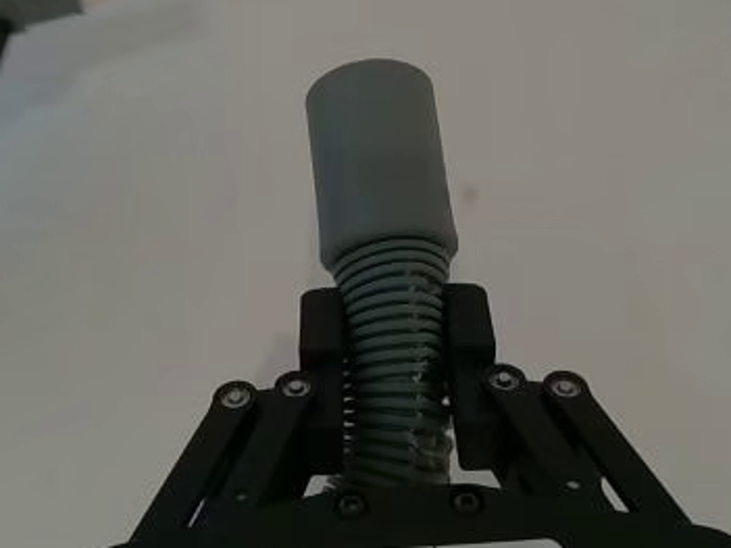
At what distance from the camera does point (180,359) appear? [centimetres] Answer: 24.6 cm
At what distance from the camera does point (382,121) appear? [centimetres] Answer: 16.9 cm
At what distance from the camera does point (28,259) appear? [centimetres] Answer: 26.3 cm
At what distance from the camera does point (71,438) appear? [centimetres] Answer: 23.3 cm
